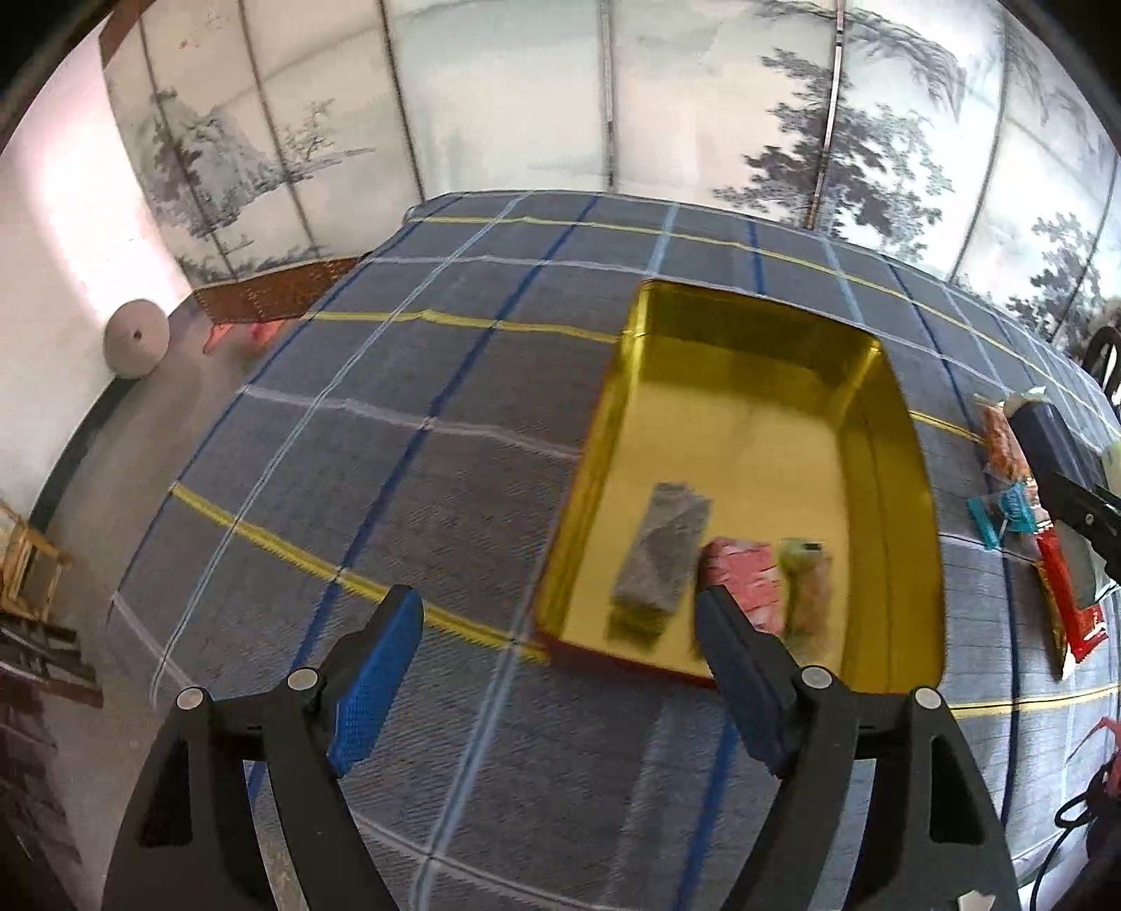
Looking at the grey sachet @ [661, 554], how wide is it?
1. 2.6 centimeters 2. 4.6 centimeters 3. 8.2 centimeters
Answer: 1
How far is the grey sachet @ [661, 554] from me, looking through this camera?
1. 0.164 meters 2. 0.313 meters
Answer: 1
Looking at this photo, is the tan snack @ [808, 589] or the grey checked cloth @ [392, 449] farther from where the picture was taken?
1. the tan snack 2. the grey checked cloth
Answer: 2
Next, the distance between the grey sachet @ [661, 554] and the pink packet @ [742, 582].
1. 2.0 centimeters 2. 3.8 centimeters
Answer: 2
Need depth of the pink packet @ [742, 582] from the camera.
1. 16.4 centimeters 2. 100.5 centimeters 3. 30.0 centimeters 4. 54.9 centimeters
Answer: 1
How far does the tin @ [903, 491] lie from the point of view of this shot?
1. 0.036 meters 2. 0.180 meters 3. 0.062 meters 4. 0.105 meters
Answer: 2
